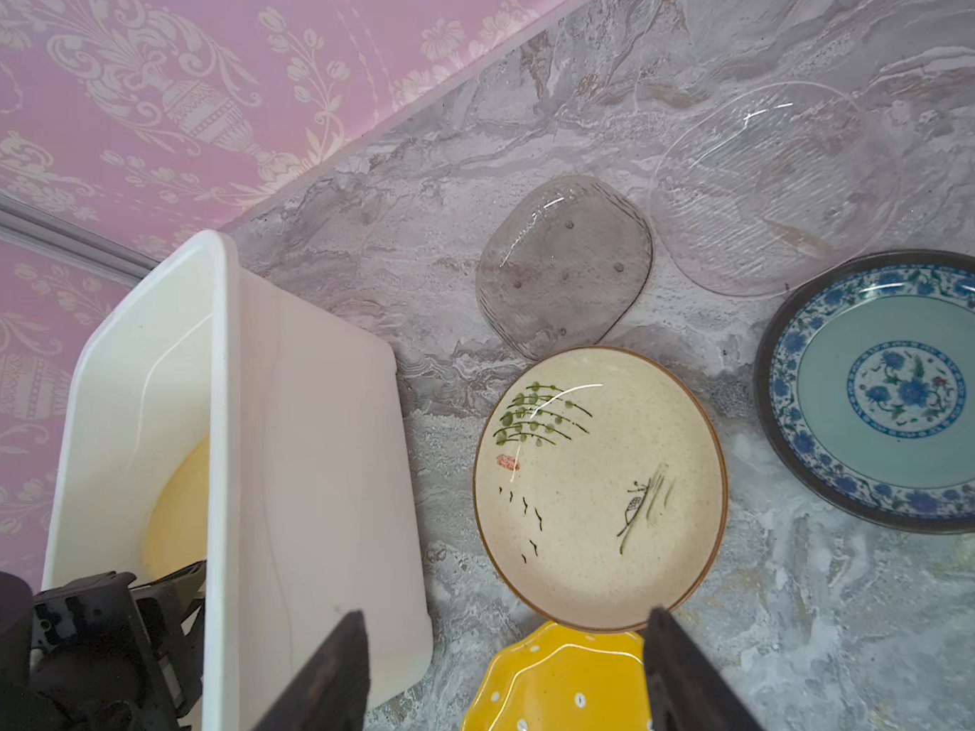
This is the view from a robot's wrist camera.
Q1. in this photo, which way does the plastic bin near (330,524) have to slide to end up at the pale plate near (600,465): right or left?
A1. right

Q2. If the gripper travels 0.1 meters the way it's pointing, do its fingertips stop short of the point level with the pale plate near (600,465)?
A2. yes

